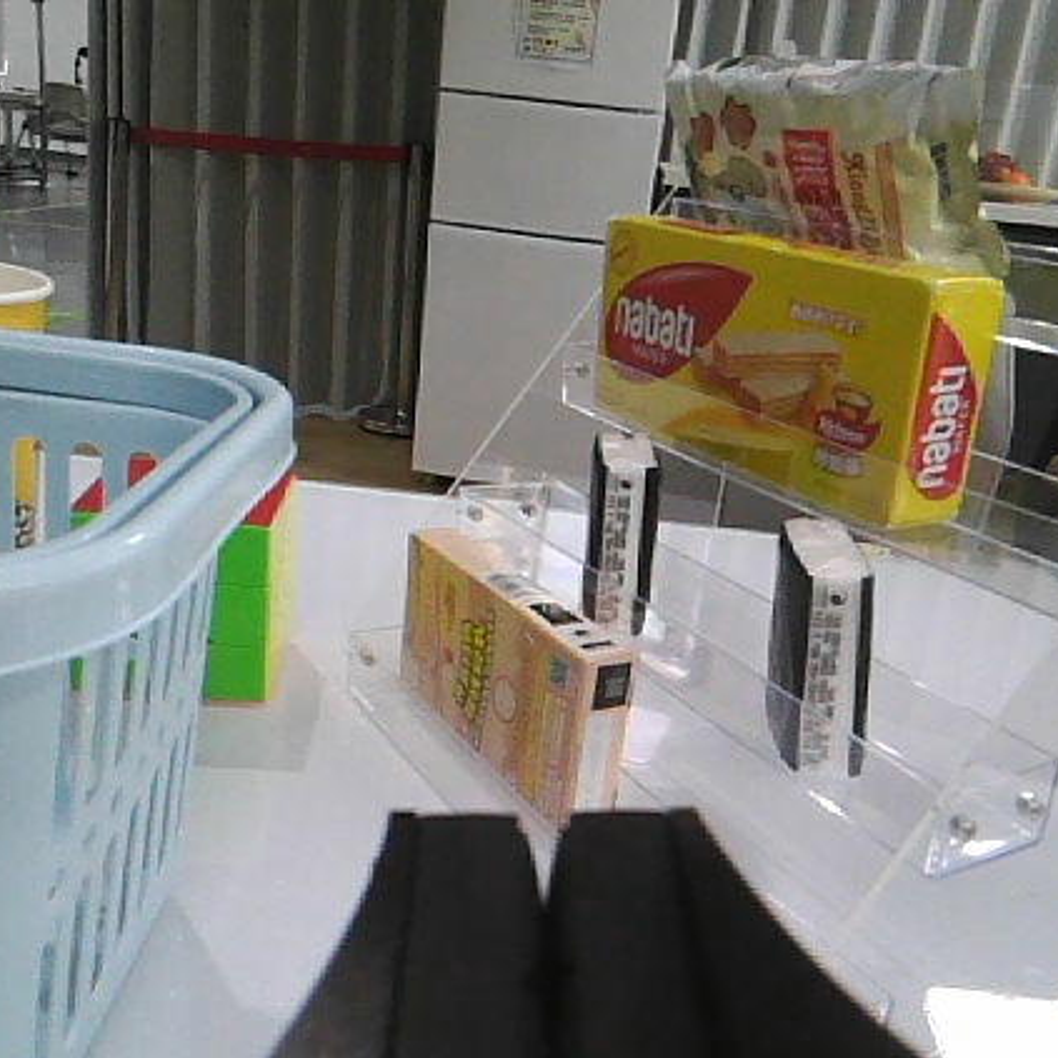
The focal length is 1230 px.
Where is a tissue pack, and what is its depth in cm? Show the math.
Position in the image: (819, 646)
Edge pixels: (812, 769), (827, 522)
Size in the image = √((827 - 812)² + (769 - 522)²) = 247 px
True size ≈ 8.4 cm
Depth = focal length × true size / size in the image = 1230 × 8.4 / 247 = 41.8 cm
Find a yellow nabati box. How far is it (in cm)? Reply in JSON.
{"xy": [809, 361], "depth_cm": 46.8}
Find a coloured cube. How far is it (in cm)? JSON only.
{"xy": [246, 586], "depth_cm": 55.8}
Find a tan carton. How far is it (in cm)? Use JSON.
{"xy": [513, 671], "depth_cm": 50.1}
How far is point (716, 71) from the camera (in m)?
0.531
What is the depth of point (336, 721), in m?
0.575
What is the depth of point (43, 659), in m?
0.231
